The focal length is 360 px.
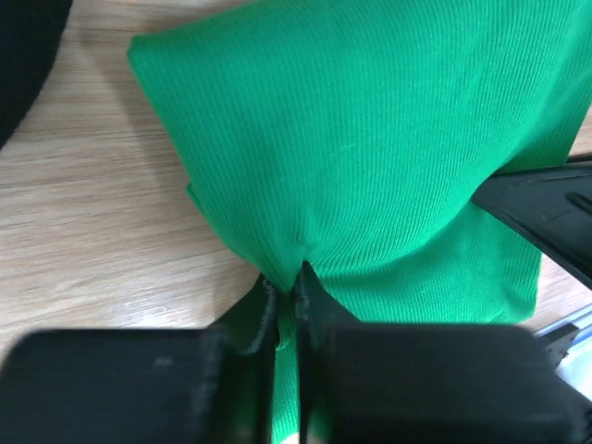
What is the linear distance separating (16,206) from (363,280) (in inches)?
4.85

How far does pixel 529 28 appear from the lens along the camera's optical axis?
127 mm

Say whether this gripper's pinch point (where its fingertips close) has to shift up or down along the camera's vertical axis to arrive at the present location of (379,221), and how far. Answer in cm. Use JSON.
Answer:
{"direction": "up", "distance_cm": 1.9}

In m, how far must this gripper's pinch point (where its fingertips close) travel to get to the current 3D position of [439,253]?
0.070

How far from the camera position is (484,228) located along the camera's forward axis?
0.172m

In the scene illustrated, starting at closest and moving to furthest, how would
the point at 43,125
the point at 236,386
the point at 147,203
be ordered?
the point at 236,386 → the point at 43,125 → the point at 147,203

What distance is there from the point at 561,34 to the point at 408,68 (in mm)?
63

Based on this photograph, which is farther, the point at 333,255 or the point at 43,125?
the point at 333,255

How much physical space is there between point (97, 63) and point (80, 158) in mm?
27

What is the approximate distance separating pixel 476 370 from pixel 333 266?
0.379 ft

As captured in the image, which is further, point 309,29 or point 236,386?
point 309,29

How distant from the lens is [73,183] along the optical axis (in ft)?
0.346

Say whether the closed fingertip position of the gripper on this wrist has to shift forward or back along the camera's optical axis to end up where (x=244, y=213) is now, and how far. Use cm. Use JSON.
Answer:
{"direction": "back", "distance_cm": 3.5}

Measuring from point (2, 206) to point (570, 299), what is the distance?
44.7cm

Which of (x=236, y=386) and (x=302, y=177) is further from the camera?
(x=302, y=177)

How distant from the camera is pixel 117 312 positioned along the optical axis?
0.131 metres

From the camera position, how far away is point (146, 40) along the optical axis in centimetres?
9.5

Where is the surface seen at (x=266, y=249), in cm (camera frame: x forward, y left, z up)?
(11.9, 1.0, -0.8)

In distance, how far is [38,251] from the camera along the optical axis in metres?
0.109

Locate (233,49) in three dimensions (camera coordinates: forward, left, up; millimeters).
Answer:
(98, 17, 47)

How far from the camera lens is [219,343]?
3.4cm

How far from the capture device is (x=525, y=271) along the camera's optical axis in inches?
7.20

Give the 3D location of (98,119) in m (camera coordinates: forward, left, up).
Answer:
(0.101, 0.056, 0.029)

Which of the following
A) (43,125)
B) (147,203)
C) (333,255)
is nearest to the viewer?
(43,125)

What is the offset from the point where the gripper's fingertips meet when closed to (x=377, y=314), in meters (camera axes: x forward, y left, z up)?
(0.008, -0.038, -0.021)

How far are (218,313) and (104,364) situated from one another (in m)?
0.127

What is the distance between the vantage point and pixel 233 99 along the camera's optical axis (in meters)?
0.102
